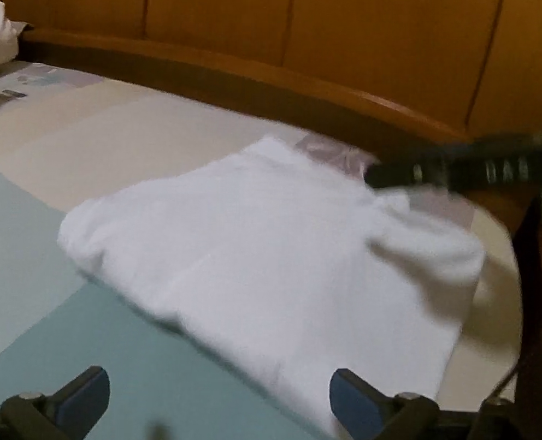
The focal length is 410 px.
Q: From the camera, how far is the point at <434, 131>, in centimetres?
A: 45.7 centimetres
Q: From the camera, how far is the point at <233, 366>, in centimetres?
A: 22.4 centimetres
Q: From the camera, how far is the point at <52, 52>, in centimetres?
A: 71.0 centimetres
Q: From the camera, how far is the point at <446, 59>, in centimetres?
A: 43.3 centimetres
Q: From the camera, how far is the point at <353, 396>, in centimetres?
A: 12.4 centimetres
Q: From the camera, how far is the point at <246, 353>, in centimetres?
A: 21.7 centimetres
